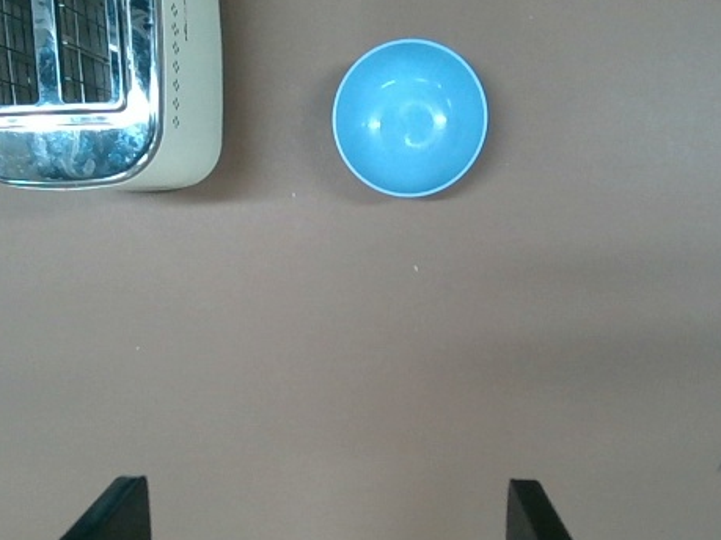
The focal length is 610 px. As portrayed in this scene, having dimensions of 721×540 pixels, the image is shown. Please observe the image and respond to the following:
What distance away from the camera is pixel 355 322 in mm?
613

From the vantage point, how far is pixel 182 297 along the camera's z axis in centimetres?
62.0

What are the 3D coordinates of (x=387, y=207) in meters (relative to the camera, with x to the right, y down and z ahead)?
(0.026, -0.060, 0.599)

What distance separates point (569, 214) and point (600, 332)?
122 mm

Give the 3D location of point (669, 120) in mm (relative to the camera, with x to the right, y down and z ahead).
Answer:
(291, -141, 570)

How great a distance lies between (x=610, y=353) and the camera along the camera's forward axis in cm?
60.1

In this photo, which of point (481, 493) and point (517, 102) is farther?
point (481, 493)

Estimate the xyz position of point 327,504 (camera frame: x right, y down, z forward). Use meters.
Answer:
(-0.035, 0.249, 0.639)

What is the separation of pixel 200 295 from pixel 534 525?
0.534 metres

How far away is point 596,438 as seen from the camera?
613mm

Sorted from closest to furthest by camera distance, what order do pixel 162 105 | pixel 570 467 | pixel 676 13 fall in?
1. pixel 162 105
2. pixel 676 13
3. pixel 570 467

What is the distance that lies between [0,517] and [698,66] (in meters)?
0.853

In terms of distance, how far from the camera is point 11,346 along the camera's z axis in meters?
0.638

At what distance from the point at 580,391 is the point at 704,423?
0.130 meters

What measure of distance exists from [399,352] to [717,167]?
35.2 cm

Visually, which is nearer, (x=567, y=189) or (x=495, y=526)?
(x=567, y=189)

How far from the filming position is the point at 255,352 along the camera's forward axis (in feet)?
2.044

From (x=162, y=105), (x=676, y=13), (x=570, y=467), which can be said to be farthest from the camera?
(x=570, y=467)

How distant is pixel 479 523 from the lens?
632 mm

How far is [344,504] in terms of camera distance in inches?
25.11

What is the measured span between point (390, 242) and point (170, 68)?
0.260 meters

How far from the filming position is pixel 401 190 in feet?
1.827

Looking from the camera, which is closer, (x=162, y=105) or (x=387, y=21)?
(x=162, y=105)
